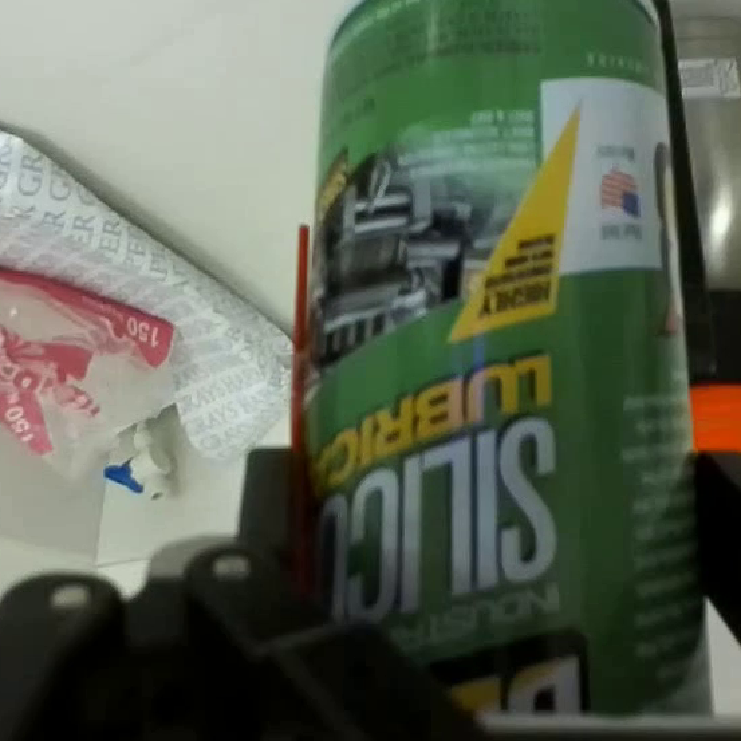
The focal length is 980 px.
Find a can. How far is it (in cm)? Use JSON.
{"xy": [495, 310], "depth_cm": 14.2}
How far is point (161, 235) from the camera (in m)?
0.618
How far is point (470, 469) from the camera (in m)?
0.135
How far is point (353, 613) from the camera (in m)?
0.137
